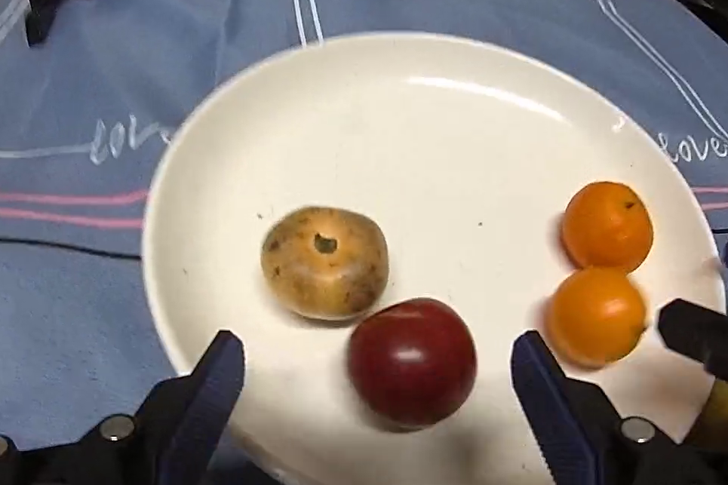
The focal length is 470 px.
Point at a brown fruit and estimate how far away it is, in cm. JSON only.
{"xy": [325, 262], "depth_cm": 15.6}
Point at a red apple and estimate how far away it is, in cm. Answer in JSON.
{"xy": [412, 361], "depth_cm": 12.8}
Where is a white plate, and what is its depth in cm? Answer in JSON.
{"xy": [437, 99], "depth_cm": 25.8}
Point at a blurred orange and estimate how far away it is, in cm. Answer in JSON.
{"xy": [597, 314], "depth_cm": 14.8}
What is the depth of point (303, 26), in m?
0.329
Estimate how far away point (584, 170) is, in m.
0.239
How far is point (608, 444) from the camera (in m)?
0.068
